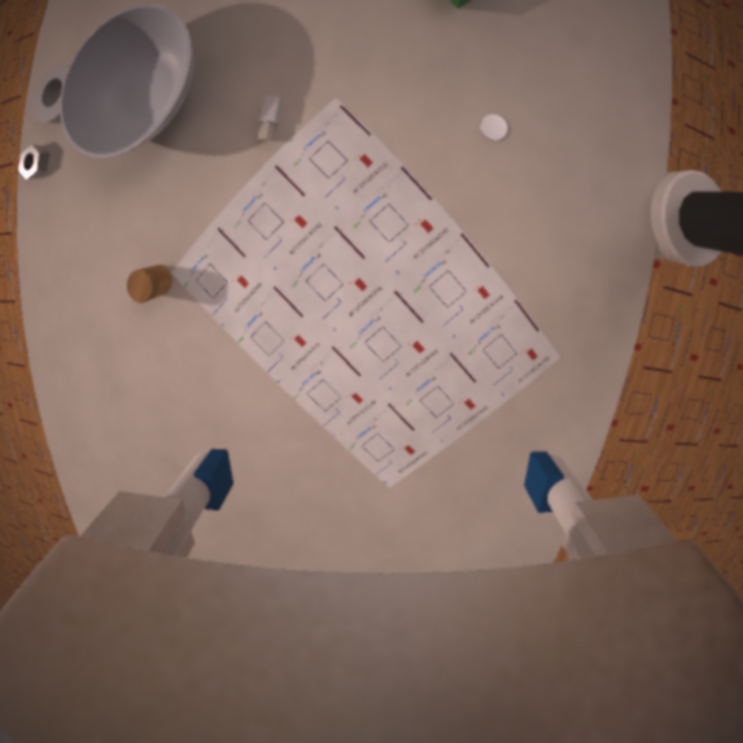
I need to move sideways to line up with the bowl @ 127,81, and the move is 23.5 cm to the left.
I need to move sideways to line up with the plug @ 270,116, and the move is 8.7 cm to the left.
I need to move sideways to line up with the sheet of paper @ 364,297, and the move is 1.3 cm to the left.
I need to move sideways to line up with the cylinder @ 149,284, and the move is 19.4 cm to the left.
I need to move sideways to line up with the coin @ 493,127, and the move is 9.1 cm to the right.
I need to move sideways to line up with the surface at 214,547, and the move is 20.7 cm to the left.
